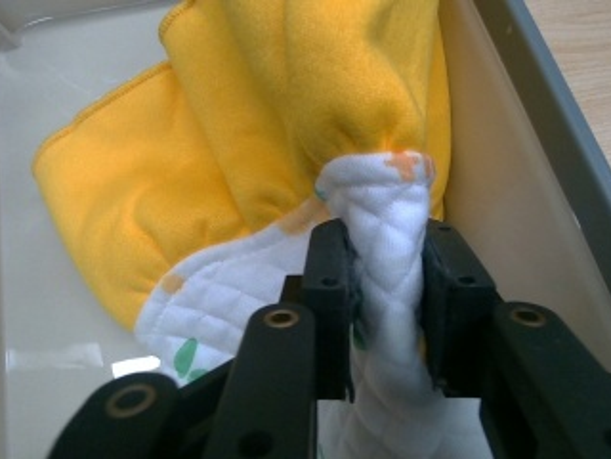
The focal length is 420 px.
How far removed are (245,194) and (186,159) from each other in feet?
0.10

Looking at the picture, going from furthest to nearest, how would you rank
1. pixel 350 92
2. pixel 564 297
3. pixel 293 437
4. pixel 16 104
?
1. pixel 16 104
2. pixel 564 297
3. pixel 350 92
4. pixel 293 437

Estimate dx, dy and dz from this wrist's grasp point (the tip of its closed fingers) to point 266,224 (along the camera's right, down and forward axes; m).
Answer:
(-0.030, -0.009, 0.015)

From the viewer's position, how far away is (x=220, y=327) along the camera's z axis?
0.13m

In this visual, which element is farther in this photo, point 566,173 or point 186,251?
point 186,251

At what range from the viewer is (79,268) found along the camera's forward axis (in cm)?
14.9

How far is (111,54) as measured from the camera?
0.20 m

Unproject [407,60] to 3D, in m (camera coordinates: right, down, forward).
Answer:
(0.022, -0.036, 0.087)

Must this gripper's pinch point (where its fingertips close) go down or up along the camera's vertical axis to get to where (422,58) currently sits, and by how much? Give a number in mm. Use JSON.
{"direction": "up", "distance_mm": 42}

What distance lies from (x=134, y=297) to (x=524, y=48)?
135mm

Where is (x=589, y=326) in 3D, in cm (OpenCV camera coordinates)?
(6.8, 2.3, 9.4)

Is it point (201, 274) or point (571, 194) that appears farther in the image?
point (201, 274)

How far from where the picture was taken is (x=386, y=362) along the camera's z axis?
0.262 feet

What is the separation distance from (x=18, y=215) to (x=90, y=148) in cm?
5.5

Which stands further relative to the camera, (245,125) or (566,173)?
(245,125)

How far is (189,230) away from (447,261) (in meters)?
0.09

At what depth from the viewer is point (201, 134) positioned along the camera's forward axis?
14.3 cm

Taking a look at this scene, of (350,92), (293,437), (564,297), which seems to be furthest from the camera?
(564,297)

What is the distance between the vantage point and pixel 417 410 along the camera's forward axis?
0.08 metres

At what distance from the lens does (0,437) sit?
15.4cm

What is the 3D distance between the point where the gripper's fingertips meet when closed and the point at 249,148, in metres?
0.05

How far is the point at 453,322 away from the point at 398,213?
22 millimetres

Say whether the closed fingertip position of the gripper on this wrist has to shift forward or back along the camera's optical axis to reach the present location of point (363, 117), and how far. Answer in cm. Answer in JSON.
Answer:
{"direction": "back", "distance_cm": 3.5}

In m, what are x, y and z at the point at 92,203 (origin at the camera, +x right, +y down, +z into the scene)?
(-0.072, -0.009, 0.148)

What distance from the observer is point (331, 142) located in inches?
3.24

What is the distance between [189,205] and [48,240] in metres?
0.08

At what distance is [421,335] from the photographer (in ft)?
0.27
